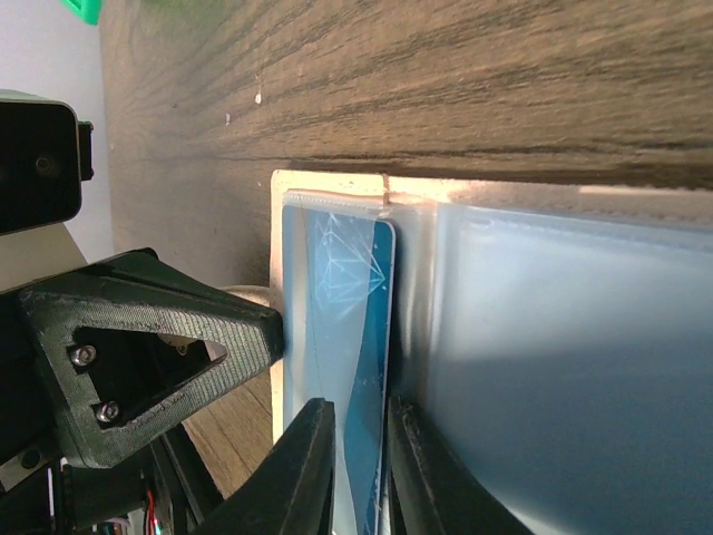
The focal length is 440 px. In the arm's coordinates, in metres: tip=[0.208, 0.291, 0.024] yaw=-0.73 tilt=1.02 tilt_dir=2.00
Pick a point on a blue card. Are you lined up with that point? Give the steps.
Blue card: pixel (338, 255)
Going straight down, the gripper lands at: (382, 418)
Gap right in the picture: about -0.017 m
Gap up in the picture: about 0.036 m
Picture right, in the arm's axes = (cos(yaw), sin(yaw)) = (cos(-0.73), sin(-0.73)) = (0.745, -0.667)
Picture up, in the arm's axes = (-sin(yaw), cos(yaw)) = (0.667, 0.745)
Move = gap right * picture right + gap up * picture up = -0.017 * (0.745, -0.667) + 0.036 * (0.667, 0.745) = (0.011, 0.038) m
New position = tip + move = (0.208, 0.291) + (0.011, 0.038) = (0.219, 0.329) m
Length of the move = sqrt(0.011^2 + 0.038^2) = 0.040 m
Lined up (within 0.02 m)? 0.040 >= 0.02, so no
